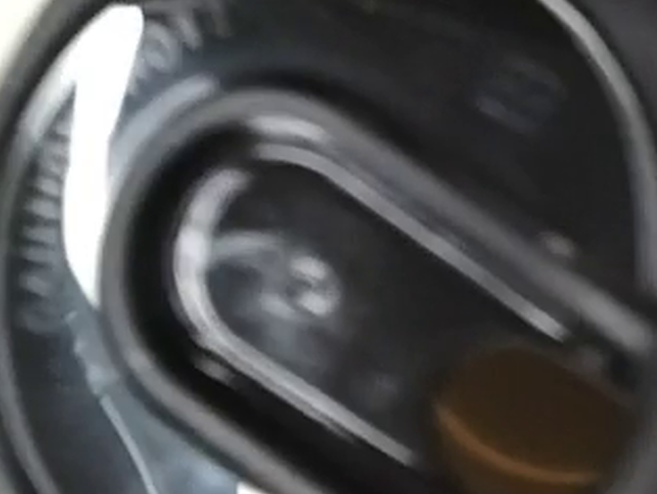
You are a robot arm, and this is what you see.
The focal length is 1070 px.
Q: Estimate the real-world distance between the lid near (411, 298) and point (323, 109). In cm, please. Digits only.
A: 1.6
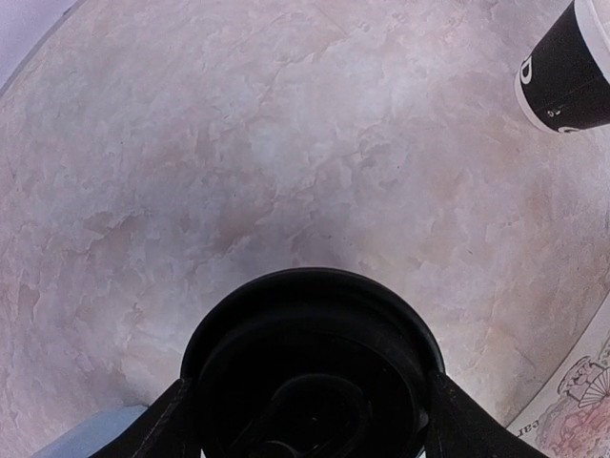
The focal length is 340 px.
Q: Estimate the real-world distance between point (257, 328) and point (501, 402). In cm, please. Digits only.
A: 21.7
